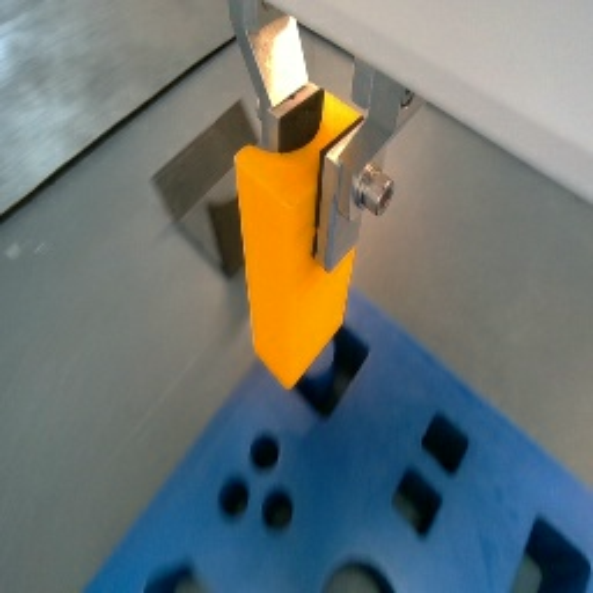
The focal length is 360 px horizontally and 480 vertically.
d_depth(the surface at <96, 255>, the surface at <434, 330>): 55 millimeters.
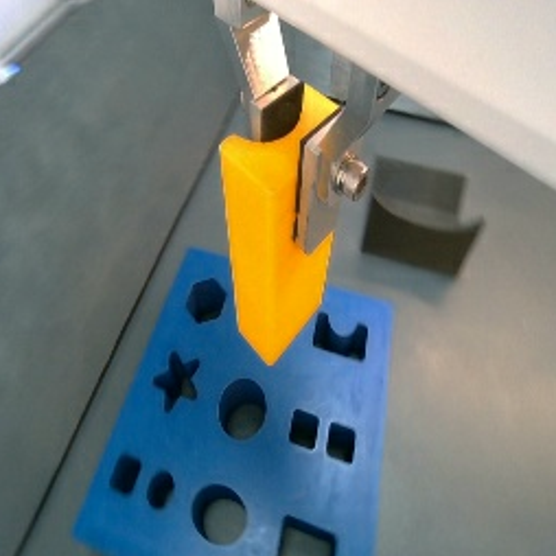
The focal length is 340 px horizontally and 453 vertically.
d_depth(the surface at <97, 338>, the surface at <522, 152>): 306 millimeters.
